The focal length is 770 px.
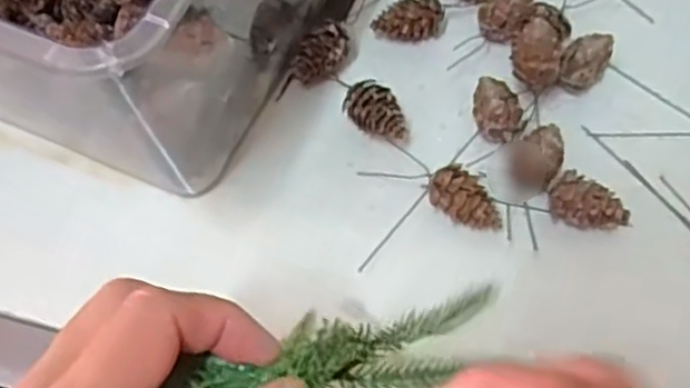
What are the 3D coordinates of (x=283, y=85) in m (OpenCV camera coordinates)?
(-0.031, -0.056, 0.396)

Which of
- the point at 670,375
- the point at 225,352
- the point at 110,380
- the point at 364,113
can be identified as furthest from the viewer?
the point at 364,113

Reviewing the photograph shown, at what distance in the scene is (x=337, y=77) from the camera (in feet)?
1.299

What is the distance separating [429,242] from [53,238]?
0.582ft

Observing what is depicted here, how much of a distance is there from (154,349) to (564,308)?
0.668 feet

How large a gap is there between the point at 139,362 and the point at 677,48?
319 mm

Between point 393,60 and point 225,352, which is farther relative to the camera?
point 393,60

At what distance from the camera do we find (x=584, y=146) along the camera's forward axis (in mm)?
370

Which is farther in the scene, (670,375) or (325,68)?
(325,68)

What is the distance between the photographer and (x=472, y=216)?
0.343 m

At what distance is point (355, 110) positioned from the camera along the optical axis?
0.366m

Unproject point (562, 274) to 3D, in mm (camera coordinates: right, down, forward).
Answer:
(99, 37, 348)

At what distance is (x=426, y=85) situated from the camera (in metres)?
0.392

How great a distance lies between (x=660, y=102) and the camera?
380mm

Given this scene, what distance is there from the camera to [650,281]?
342mm

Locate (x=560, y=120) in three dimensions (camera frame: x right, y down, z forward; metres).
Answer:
(0.107, -0.036, 0.377)

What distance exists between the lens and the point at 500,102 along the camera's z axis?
0.358 meters

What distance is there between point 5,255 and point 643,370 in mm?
298

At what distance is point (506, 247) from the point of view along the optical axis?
0.353 metres

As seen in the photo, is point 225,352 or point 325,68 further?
point 325,68

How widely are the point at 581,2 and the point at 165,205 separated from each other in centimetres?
24.1

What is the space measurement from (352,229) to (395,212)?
22 mm

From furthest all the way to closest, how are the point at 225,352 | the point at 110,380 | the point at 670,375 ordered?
the point at 670,375
the point at 225,352
the point at 110,380
